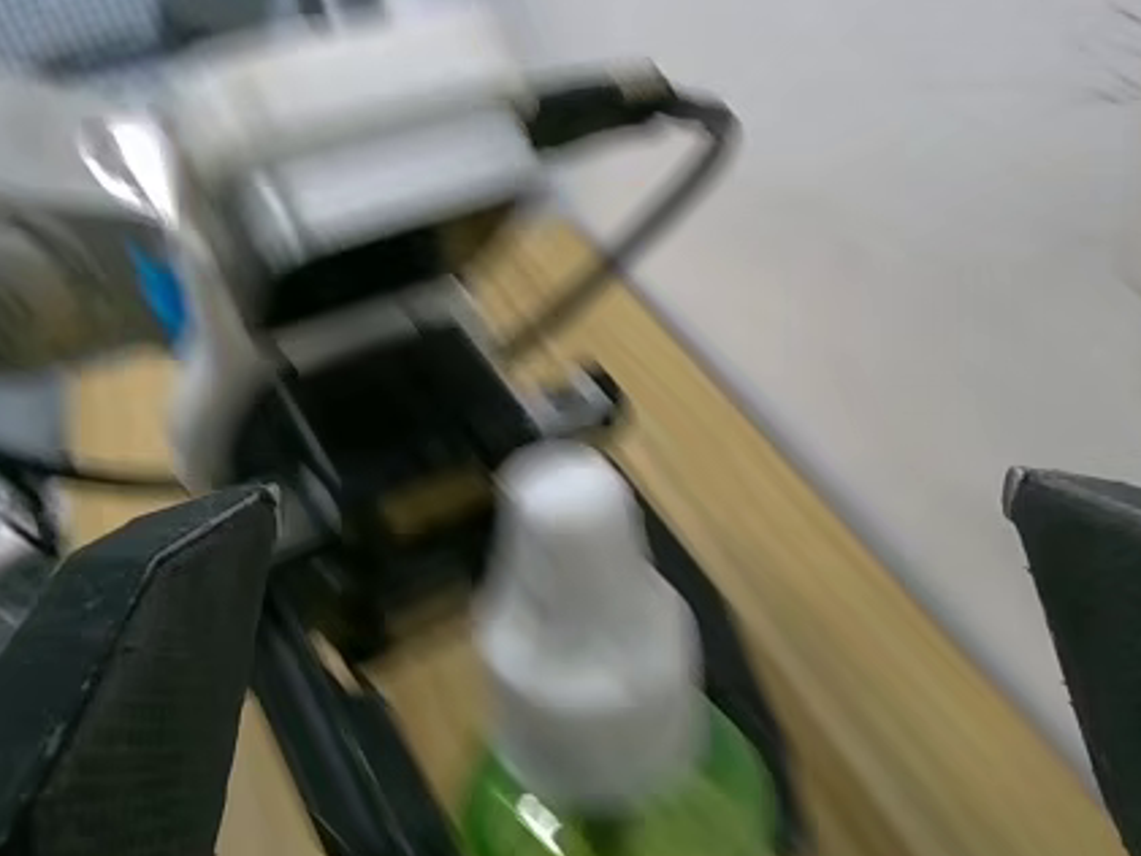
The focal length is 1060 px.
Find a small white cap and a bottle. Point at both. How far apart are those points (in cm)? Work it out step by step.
Small white cap: at (586, 635), depth ≈ 11.7 cm
Bottle: at (616, 824), depth ≈ 13.0 cm
Difference in the image plane ≈ 2.7 cm
Depth difference = 13.0 − 11.7 = 1.3 cm
Total distance = √(difference in the image plane² + depth difference²) = √(2.7² + 1.3²) = 3.0 cm
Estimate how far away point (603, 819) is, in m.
0.130
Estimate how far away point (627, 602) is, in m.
0.117
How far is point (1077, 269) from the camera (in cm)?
24.9
